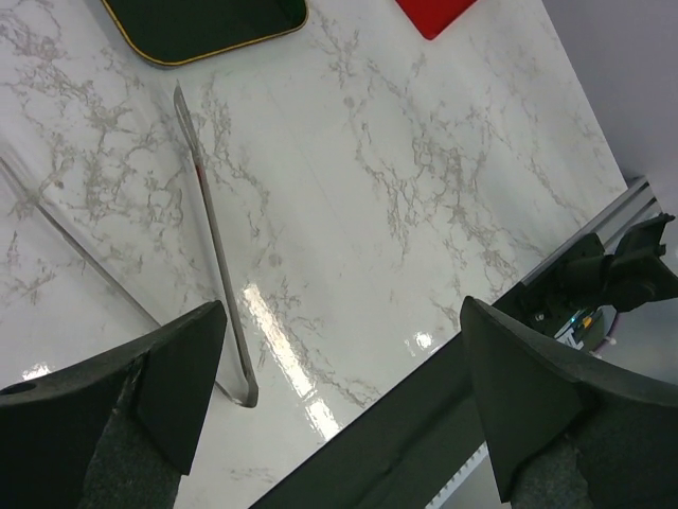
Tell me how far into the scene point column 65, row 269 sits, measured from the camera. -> Maybe 306 mm.
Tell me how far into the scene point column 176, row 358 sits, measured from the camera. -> Maybe 107 mm.
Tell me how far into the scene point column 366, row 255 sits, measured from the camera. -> Maybe 427 mm.
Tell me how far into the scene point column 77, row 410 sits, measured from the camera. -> Maybe 68 mm.
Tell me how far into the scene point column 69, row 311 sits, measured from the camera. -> Maybe 303 mm.
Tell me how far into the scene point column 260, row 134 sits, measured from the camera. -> Maybe 395 mm.
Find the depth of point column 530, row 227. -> About 550 mm from the camera.
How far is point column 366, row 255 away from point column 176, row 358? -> Roughly 327 mm in a straight line.
